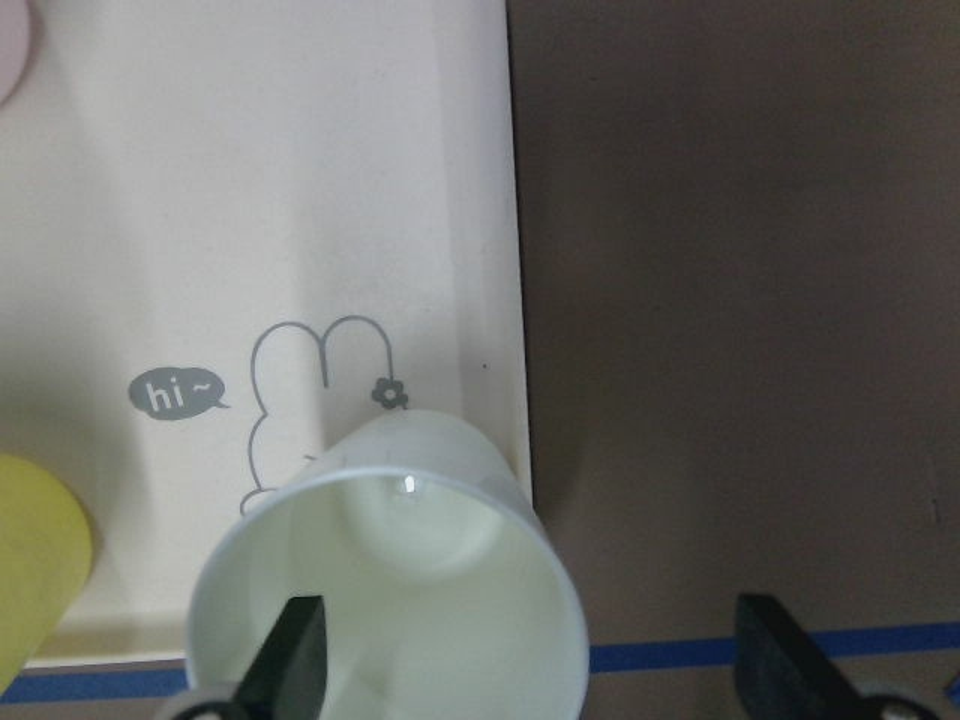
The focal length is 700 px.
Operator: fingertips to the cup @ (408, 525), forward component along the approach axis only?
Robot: 0.057 meters
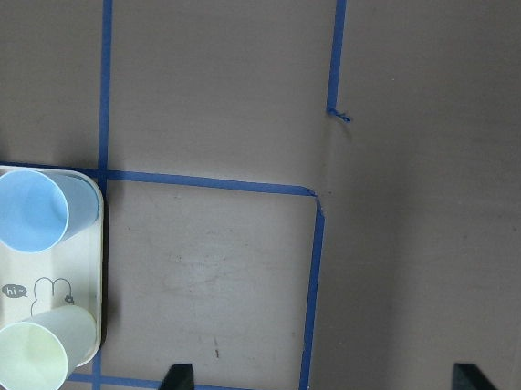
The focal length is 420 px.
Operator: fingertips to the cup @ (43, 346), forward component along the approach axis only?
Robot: 0.292 meters
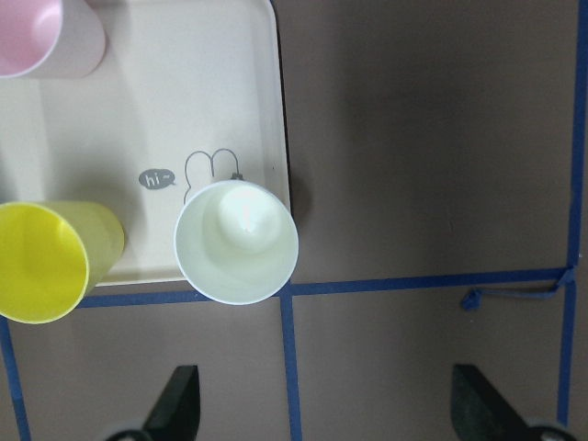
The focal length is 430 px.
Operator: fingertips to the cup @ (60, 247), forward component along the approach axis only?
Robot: 0.159 meters
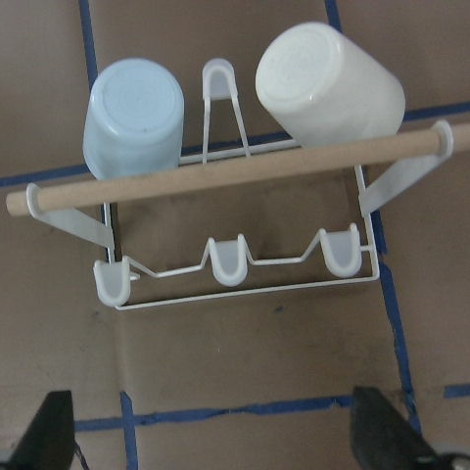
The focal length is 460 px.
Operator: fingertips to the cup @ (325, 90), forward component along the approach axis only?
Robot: 0.120 meters
